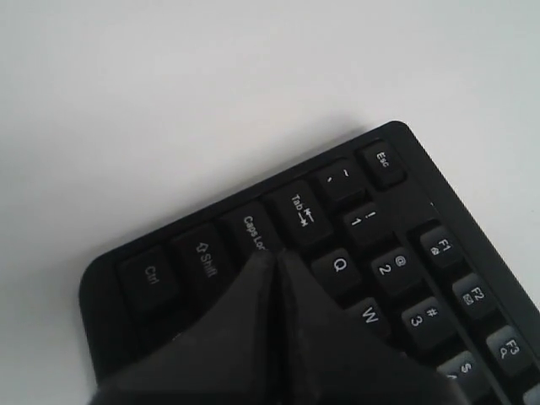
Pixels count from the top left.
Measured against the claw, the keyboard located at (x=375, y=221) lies right.
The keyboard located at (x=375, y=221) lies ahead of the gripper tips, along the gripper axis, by 0.04 metres.
